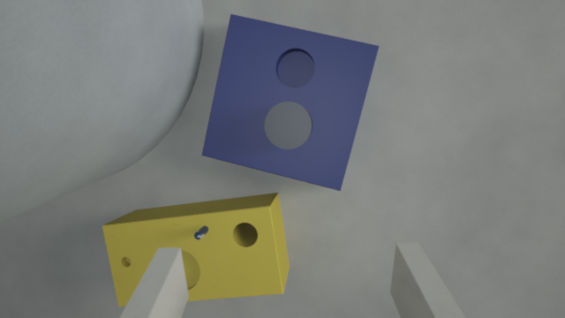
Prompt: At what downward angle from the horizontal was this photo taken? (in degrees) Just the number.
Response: 81

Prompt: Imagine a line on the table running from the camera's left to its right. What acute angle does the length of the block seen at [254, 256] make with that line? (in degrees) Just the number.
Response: 8

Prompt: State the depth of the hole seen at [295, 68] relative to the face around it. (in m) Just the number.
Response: 0.009

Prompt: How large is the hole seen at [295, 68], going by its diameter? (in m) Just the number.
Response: 0.021

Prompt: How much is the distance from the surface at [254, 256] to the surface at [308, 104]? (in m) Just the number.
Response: 0.086

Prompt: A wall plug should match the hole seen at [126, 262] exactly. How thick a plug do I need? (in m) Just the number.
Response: 0.006

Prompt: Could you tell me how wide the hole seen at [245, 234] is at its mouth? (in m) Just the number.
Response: 0.014

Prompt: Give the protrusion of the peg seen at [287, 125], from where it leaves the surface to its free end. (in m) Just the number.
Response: 0.016

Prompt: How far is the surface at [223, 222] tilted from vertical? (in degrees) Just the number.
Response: 90

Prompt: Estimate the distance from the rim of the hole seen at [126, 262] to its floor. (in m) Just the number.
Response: 0.005

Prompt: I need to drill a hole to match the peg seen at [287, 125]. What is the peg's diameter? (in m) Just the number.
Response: 0.024

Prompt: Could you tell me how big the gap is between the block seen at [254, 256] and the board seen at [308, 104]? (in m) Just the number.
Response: 0.014

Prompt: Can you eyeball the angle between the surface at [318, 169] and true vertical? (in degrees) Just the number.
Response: 90

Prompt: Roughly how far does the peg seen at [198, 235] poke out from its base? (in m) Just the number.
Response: 0.010

